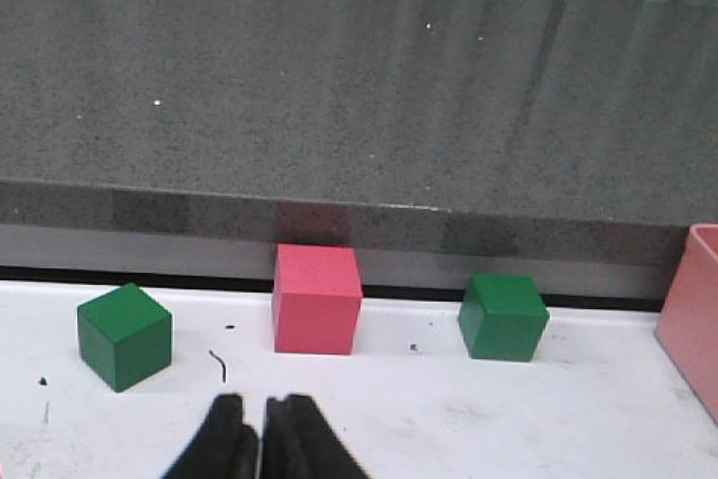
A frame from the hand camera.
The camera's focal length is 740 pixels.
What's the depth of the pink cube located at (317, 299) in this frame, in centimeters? 53.6
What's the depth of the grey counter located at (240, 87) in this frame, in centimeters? 72.2
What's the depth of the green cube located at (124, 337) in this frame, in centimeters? 49.6
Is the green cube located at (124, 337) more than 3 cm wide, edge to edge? Yes.
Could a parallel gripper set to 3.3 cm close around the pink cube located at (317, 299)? No.
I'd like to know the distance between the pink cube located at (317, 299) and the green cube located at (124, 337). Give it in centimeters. 13.9
